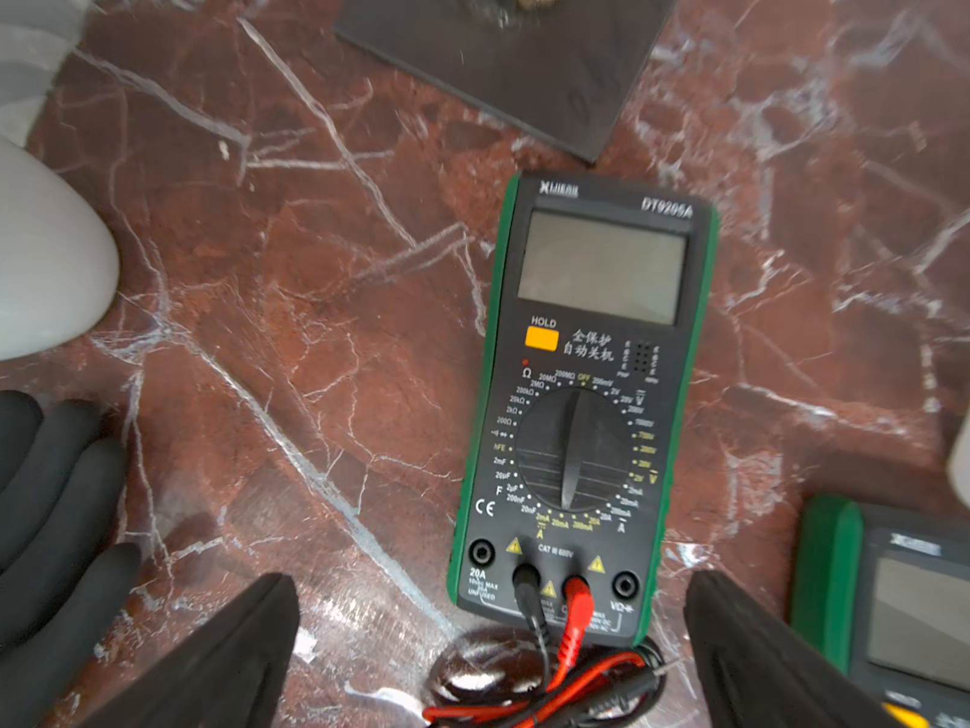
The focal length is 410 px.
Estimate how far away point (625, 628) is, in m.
0.15
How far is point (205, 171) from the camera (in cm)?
20.0
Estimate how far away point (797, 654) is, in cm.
6.6
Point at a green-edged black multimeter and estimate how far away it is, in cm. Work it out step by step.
Pixel: (604, 246)
Edge pixels: (480, 391), (680, 422)
Apparent span = √((680 - 480)² + (422 - 391)²) = 202 px
Real span ≈ 7.8 cm
Distance from the camera = focal length × real span / apparent span = 410 × 7.8 / 202 = 15.8 cm
